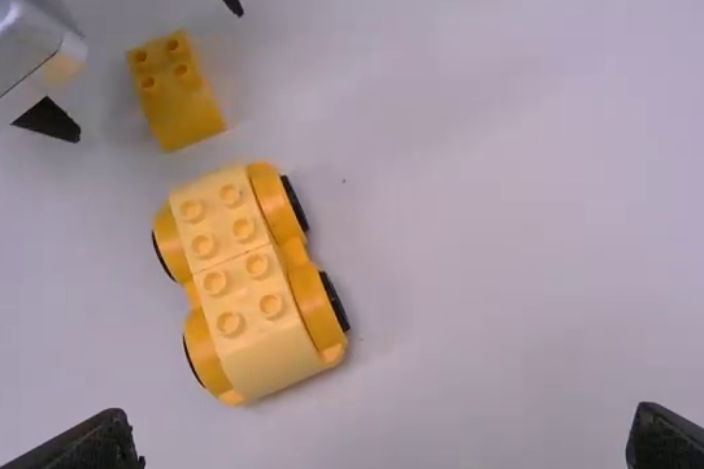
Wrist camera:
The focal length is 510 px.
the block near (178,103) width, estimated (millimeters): 32
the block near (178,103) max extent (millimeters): 52
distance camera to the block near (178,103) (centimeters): 23.6
